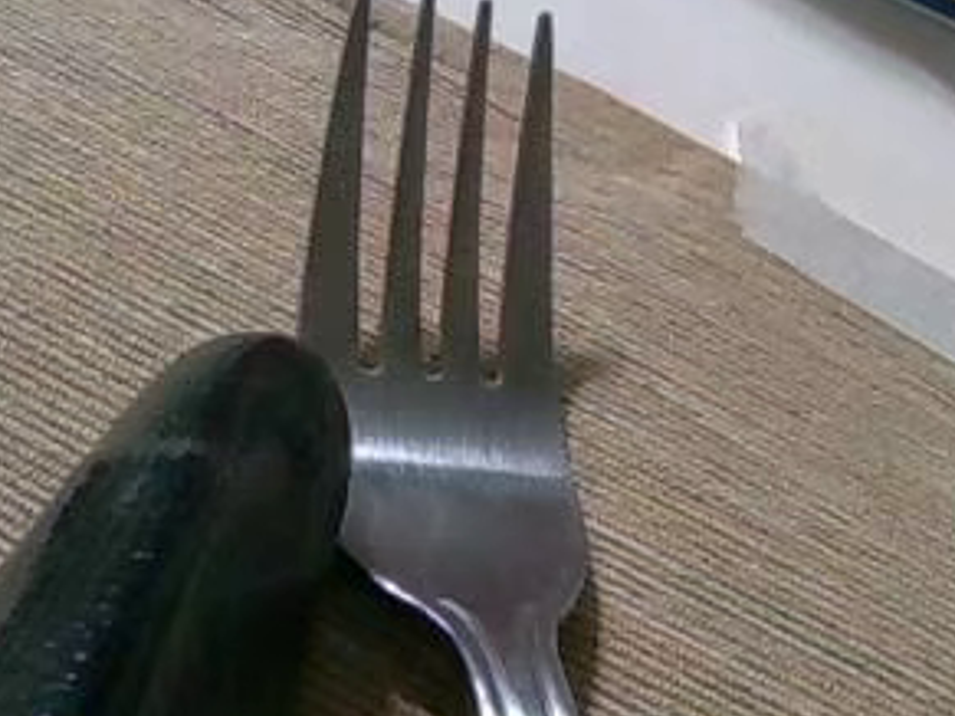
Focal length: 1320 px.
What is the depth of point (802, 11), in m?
0.225
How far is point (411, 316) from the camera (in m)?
0.132
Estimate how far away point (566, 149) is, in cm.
16.5
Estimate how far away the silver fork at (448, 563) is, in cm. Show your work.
Physical size ≈ 1.9 cm
Opposite edges: (370, 571), (586, 551)
Size in the image = √((586 − 370)² + (571 − 551)²) = 217 px
Depth = focal length × physical size ÷ size in the image = 1320 × 1.9 ÷ 217 = 11.6 cm
